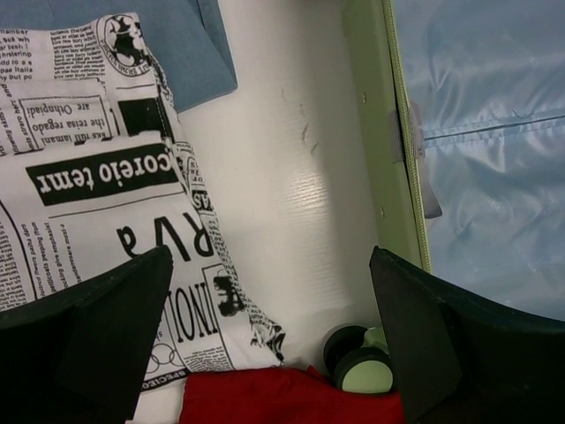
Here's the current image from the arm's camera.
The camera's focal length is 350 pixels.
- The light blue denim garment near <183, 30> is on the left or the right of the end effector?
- Left!
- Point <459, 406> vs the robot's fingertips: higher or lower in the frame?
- Point <459, 406> is lower in the frame.
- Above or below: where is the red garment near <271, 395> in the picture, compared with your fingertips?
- In the picture, the red garment near <271, 395> is below the fingertips.
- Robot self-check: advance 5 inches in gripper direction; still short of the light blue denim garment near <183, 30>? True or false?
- true
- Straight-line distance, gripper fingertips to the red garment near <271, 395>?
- 8.2 inches, roughly.
